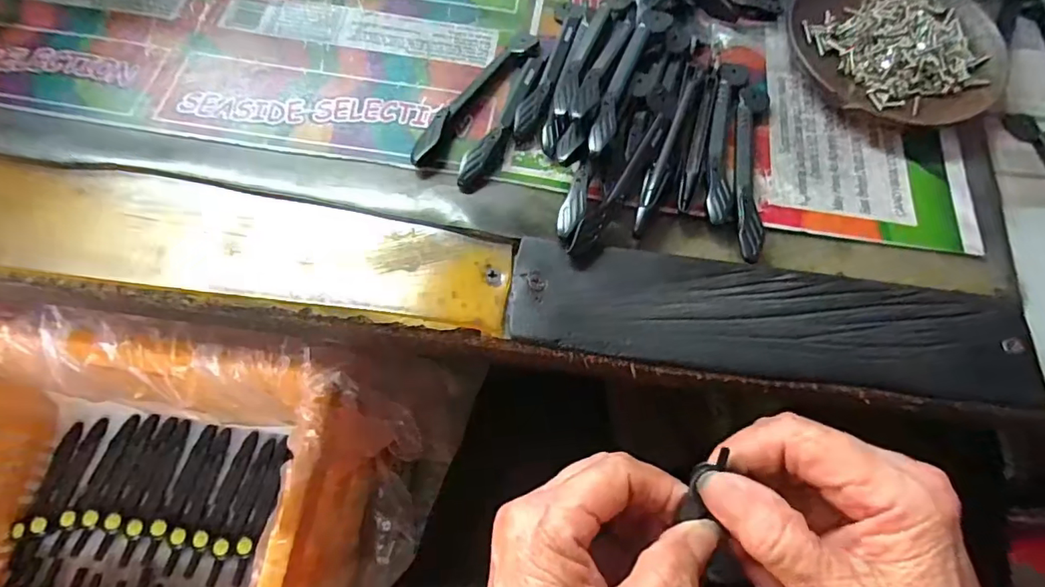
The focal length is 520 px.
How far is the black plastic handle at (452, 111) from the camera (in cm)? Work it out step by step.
Edge pixels: (410, 160), (536, 36)
True size ≈ 9.2 cm
Apparent size = √((536 − 410)² + (160 − 36)²) = 177 px
Distance from the camera = focal length × true size ÷ apparent size = 520 × 9.2 ÷ 177 = 27.0 cm
